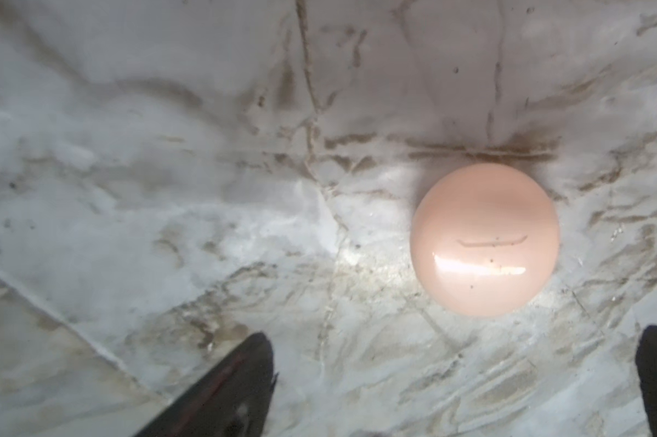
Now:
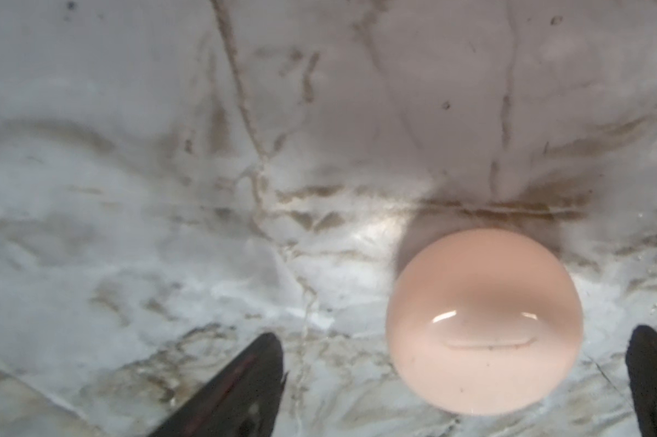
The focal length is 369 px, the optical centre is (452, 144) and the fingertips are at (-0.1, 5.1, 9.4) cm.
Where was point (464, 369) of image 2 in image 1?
[473, 267]
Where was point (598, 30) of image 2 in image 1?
[558, 17]
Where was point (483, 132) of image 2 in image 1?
[482, 91]
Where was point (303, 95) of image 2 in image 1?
[353, 61]
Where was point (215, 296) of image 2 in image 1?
[264, 235]
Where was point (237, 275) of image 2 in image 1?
[285, 214]
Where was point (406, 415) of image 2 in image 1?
[417, 351]
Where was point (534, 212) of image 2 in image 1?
[519, 155]
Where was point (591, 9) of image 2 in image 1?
[553, 2]
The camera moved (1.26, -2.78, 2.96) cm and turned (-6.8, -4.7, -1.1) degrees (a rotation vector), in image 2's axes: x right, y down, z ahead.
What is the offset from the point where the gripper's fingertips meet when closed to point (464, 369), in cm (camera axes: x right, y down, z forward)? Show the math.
Match in image 1: (473, 267)
Lens distortion: small
Corrected for the turn = (473, 267) rotated by (6.8, 4.7, 1.1) degrees = (501, 221)
Disparity in y = 221 - 369 = -148 px
Pixels from centre = 221 - 144 = 77 px
Depth = (focal length · move down - pixels from centre · move ahead) / disparity = (369 · (-2.78) - 77 · 2.96) / (-148) = (-1025.82 - 227.92) / (-148) = -1253.74 / (-148) = 8.5 cm
Right of the camera ≈ 0.3 cm
Down from the camera ≈ 4.8 cm
Offset = (right, down, depth) - fingertips = (0.3, 4.8, 8.5) - (-0.1, 5.1, 9.4) = (0.4, -0.3, -0.9) cm
Would the fingertips close on that exact spot? yes
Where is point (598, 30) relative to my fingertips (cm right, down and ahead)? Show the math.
Match in image 1: (558, 17)
Lens distortion: small
Corrected for the turn = (558, 17) rotated by (6.8, 4.7, 1.1) degrees = (601, -36)
Disparity in y = -36 - 30 = -66 px
Pixels from centre = -36 - 144 = -180 px
Depth = (focal length · move down - pixels from centre · move ahead) / disparity = (369 · (-2.78) - (-180) · 2.96) / (-66) = (-1025.82 - (-532.8)) / (-66) = -493.02 / (-66) = 7.5 cm
Right of the camera = (x - centre x) · depth / focal length = (598 - 452) · 7.5 / 369 = 3.0 cm
Down from the camera = (y - centre y) · depth / focal length = (30 - 144) · 7.5 / 369 = -2.3 cm
Offset = (right, down, depth) - fingertips = (3.0, -2.3, 7.5) - (-0.1, 5.1, 9.4) = (3.1, -7.4, -1.9) cm
Would the fingertips close on that exact spot? no
